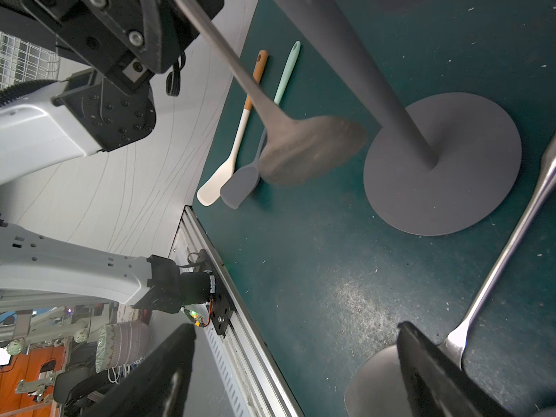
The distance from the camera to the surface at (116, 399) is 6 cm.
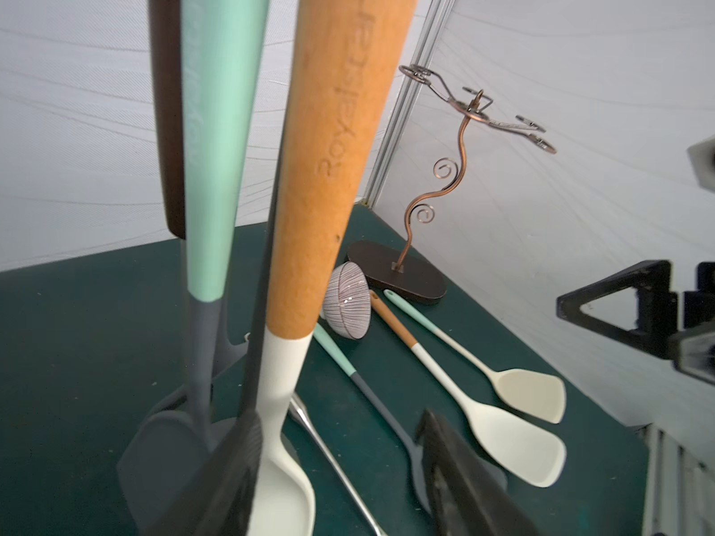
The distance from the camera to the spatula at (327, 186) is 7 cm.
